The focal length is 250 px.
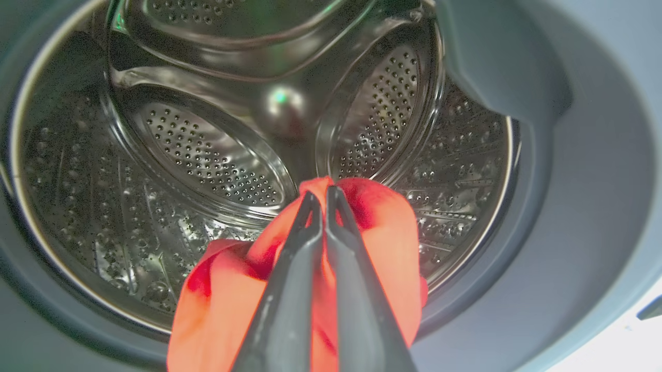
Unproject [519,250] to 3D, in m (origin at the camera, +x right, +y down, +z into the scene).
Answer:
(0.133, 0.050, 0.175)

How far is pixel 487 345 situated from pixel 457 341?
0.03m

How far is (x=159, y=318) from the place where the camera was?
21.9cm

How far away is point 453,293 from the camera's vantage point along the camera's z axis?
23.1 centimetres

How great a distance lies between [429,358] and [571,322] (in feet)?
0.39

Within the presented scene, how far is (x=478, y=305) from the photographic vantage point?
204 millimetres

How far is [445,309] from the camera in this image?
0.762ft

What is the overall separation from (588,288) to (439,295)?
0.13 m

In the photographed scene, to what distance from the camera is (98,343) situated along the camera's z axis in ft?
0.54

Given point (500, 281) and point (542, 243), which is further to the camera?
point (500, 281)

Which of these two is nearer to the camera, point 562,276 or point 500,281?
point 562,276

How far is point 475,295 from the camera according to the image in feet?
0.69

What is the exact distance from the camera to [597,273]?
0.394 feet

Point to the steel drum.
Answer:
(207, 154)

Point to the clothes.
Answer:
[386,227]

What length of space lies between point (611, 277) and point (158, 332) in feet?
1.00

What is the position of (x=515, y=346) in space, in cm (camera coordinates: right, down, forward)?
(12.7, 11.4, 16.7)

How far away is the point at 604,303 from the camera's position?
11.9cm
